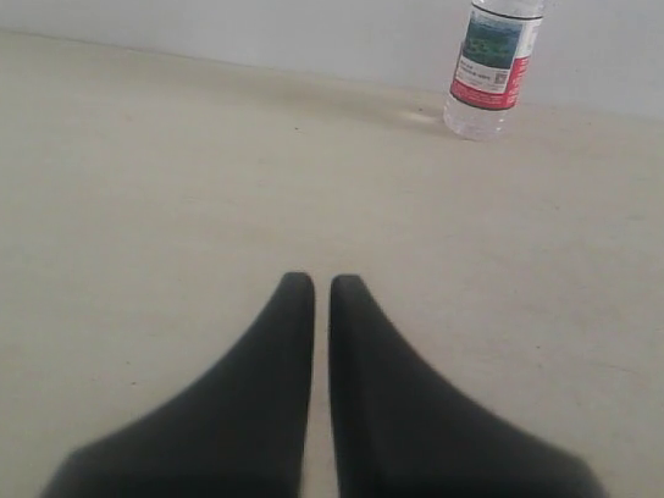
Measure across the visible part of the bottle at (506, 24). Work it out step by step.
True size ≈ 6.2 cm
Edge pixels: (470, 15), (537, 33)
Apparent size = √((537 − 470)² + (33 − 15)²) = 69 px
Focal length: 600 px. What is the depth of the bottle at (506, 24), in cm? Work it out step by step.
Distance = focal length × true size ÷ apparent size = 600 × 6.2 ÷ 69 = 53.9 cm
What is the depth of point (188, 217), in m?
0.443
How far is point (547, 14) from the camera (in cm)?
62.4
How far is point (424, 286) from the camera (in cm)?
40.3
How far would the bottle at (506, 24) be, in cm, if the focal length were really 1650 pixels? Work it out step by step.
Distance = focal length × true size ÷ apparent size = 1650 × 6.2 ÷ 69 = 148.3 cm
